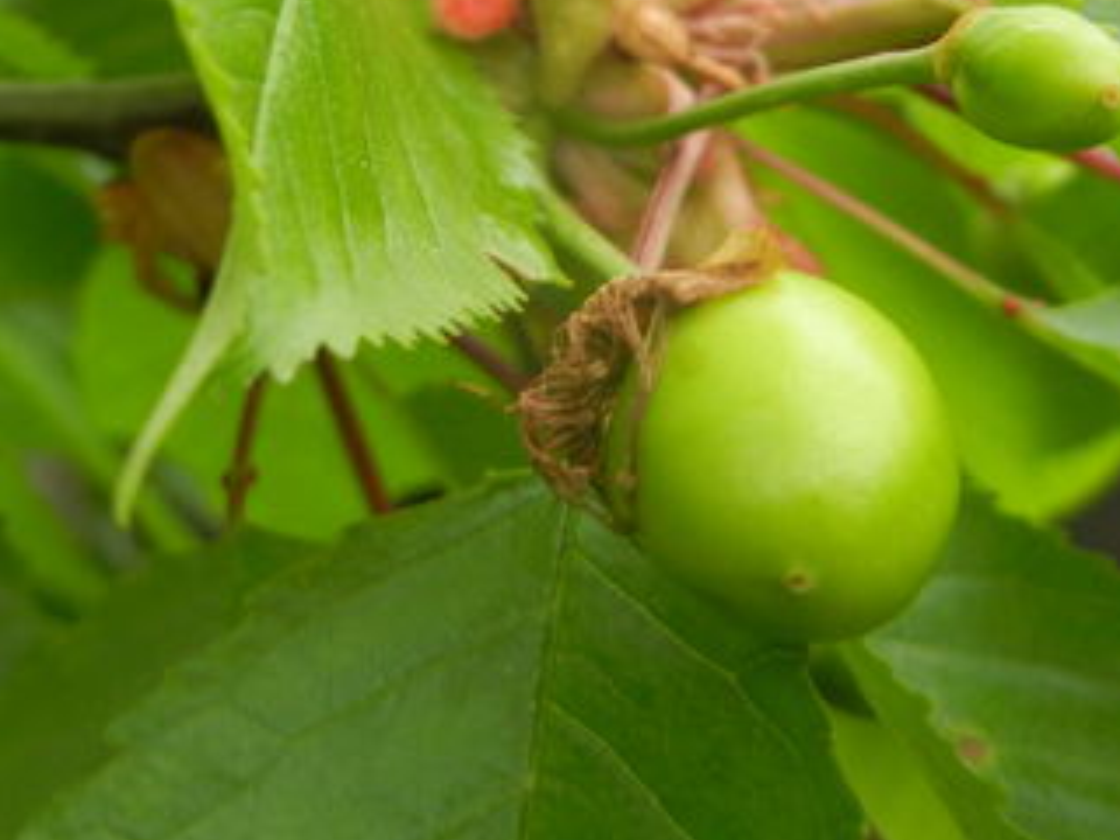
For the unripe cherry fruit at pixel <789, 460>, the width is 1 cm.
